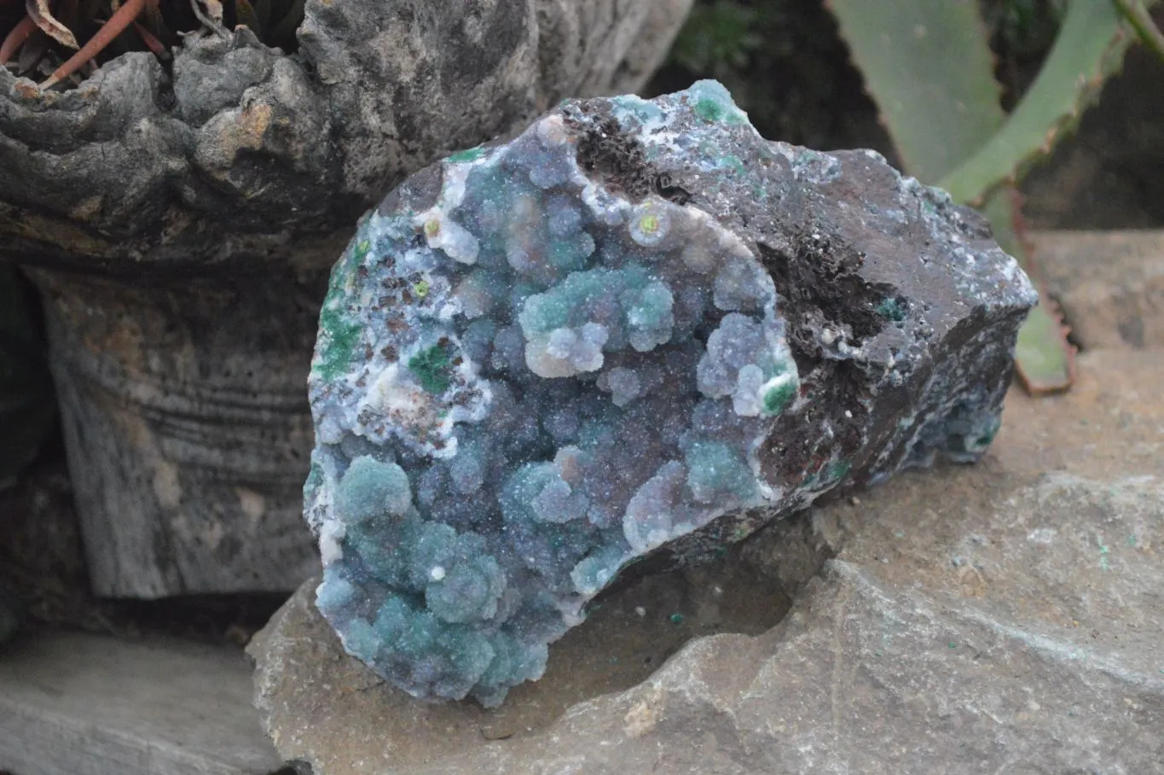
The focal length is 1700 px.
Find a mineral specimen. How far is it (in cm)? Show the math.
Pixel: (625, 367)
Edges: (311, 513), (975, 216)
Apparent size = sqrt((975 - 311)^2 + (513 - 216)^2) = 727 px
True size: about 18.0 cm
Distance from the camera = focal length * true size / apparent size = 1700 * 18.0 / 727 = 42.1 cm
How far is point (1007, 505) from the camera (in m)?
0.49
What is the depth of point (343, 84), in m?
0.44
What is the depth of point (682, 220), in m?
0.41
